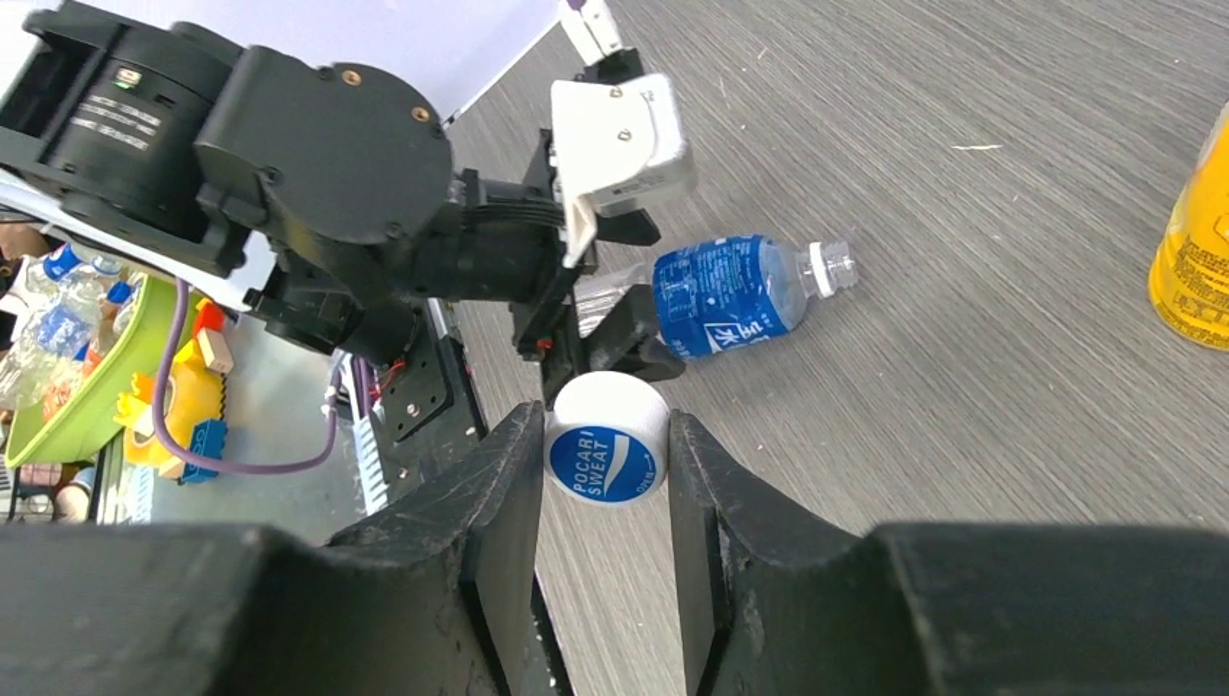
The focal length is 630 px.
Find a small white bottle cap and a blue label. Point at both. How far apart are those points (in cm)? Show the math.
Small white bottle cap: pixel (607, 424), depth ≈ 13.4 cm
Blue label: pixel (603, 464), depth ≈ 13.7 cm
Gap in the image plane ≈ 0.9 cm
Depth gap = 13.7 − 13.4 = 0.3 cm
Straight-line distance = √(gap in the image plane² + depth gap²) = √(0.9² + 0.3²) = 0.9 cm
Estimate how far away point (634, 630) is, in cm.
36.6
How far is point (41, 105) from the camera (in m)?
0.219
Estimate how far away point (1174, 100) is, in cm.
31.6
